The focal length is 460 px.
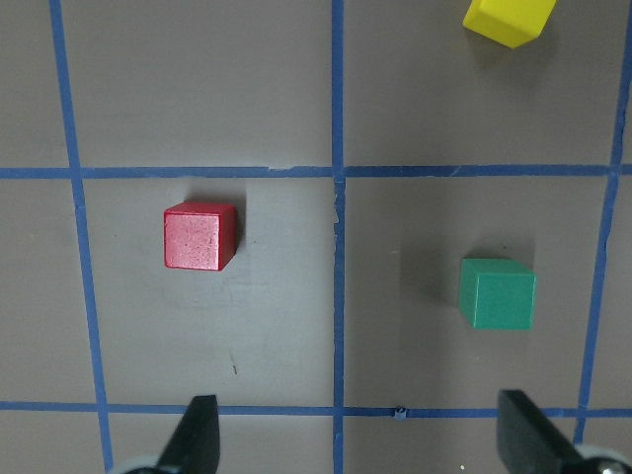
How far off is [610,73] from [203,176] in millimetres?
360

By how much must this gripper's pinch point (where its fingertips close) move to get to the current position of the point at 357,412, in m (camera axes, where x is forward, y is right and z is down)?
(0.297, 0.027, 0.116)

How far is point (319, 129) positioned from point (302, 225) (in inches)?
3.42

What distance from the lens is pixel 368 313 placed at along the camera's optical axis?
435 millimetres

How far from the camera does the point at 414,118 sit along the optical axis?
1.300ft

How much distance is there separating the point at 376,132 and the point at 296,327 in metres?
0.20

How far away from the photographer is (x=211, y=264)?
0.38 metres

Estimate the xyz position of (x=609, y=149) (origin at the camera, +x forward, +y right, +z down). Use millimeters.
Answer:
(397, 253, -78)

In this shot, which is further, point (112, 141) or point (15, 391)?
point (15, 391)

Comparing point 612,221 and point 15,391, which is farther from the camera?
point 15,391

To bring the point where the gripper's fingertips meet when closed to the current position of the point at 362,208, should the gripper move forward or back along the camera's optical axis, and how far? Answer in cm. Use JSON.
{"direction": "forward", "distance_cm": 25.4}

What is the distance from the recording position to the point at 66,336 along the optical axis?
45.0 centimetres

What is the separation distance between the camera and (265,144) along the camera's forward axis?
405 millimetres

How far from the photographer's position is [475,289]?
0.38m

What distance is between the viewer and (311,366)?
449mm

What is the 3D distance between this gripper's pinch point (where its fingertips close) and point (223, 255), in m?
0.25

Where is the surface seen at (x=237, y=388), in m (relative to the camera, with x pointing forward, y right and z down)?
(0.457, -0.081, 0.149)

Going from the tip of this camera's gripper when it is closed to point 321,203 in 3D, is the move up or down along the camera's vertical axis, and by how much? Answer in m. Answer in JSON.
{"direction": "up", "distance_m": 0.089}

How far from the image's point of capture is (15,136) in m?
0.41

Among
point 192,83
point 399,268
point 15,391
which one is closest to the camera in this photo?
point 192,83

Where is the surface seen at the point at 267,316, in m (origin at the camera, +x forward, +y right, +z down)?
(0.440, -0.049, 0.075)

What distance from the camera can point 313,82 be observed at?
1.288ft

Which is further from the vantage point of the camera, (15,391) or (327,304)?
(15,391)

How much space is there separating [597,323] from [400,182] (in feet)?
0.76

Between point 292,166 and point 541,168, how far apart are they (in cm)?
21.9

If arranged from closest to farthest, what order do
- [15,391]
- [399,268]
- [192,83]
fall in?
[192,83] < [399,268] < [15,391]

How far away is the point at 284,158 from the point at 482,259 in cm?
20.2
